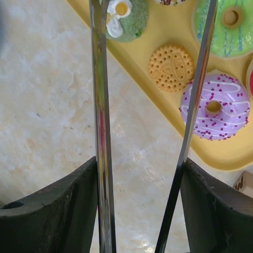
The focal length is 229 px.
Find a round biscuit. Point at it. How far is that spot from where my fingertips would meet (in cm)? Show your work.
Where the fingertips would meet: pixel (140, 159), depth: about 14.9 cm
Round biscuit: pixel (171, 66), depth: about 23.5 cm
Ahead = object depth - fingertip depth = 23.5 - 14.9 = 8.6 cm
Right of the fingertips: about 3.0 cm
Down from the fingertips: about -8.4 cm
Total distance = sqrt(ahead^2 + right^2 + down^2) = sqrt(8.6^2 + 3.0^2 + (-8.4)^2) = 12.4 cm
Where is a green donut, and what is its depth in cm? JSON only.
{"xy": [234, 24], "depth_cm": 19.3}
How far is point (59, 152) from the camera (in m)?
0.349
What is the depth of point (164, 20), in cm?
22.8
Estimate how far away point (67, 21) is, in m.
0.262
